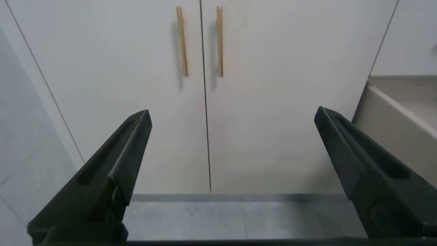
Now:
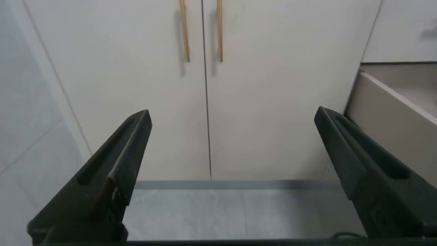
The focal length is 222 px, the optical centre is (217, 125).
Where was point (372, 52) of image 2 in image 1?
[380, 66]
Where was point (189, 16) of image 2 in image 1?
[187, 28]
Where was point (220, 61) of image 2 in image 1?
[221, 75]
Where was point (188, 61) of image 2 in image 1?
[186, 75]
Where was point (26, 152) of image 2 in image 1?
[15, 171]
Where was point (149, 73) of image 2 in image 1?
[145, 87]
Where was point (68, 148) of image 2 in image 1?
[62, 163]
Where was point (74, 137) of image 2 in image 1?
[68, 150]
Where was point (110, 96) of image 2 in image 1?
[105, 109]
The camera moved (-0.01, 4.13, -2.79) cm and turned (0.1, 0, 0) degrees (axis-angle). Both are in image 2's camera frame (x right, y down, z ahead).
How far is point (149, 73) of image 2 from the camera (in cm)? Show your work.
Same point in image 1: (145, 87)
Lens distortion: small
Without the rotation = (145, 87) rotated by (-0.1, 0, 0) degrees = (145, 87)
Disparity in y = 87 - 73 = 14 px
Pixels from centre = 87 - 125 = -38 px
Depth = (focal length * move down - pixels from centre * move ahead) / disparity = (222 * 4.13 - (-38) * (-2.79)) / 14 = (916.86 - 106.02) / 14 = 810.84 / 14 = 57.9 cm
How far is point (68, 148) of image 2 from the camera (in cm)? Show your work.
Same point in image 1: (62, 163)
Lens distortion: small
Without the rotation = (62, 163) rotated by (-0.1, 0, 0) degrees = (62, 163)
Disparity in y = 163 - 148 = 15 px
Pixels from centre = 163 - 125 = 38 px
Depth = (focal length * move down - pixels from centre * move ahead) / disparity = (222 * 4.13 - 38 * (-2.79)) / 15 = (916.86 - (-106.02)) / 15 = 1022.88 / 15 = 68.2 cm
